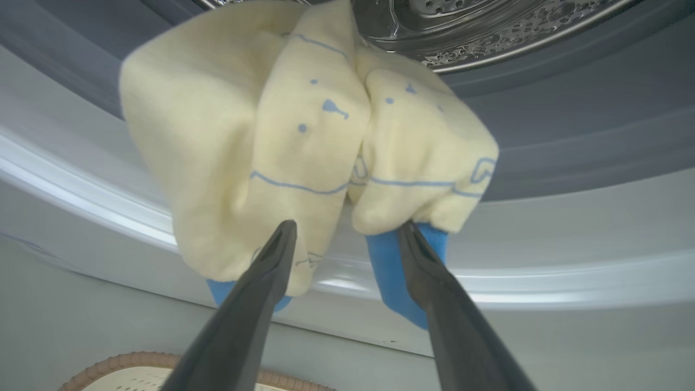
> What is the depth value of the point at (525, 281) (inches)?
It's about 5.7 in away.
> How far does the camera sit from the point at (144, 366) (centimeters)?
Depth: 18.9 cm.
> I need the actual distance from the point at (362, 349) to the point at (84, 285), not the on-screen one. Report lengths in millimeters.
It's about 383 mm.
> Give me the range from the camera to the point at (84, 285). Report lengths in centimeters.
Looks like 33.2 cm.
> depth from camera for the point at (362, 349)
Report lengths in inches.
15.2 in.
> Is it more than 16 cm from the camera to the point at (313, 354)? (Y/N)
Y.
